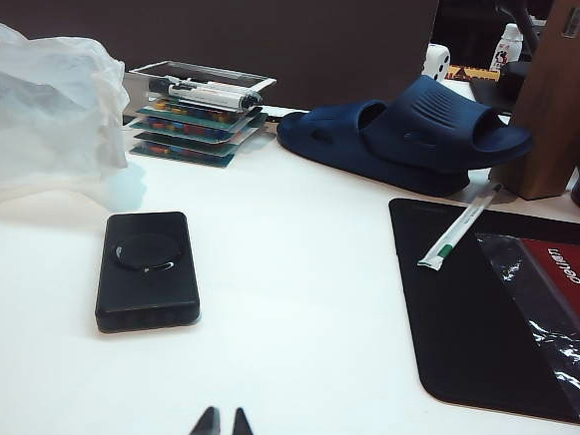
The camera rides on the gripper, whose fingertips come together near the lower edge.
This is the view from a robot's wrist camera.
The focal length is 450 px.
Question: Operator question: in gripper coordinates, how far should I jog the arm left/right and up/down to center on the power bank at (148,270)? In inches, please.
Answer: Shift 3.3 in left and 4.6 in down.

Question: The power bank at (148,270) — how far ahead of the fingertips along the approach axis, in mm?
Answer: 215 mm forward.

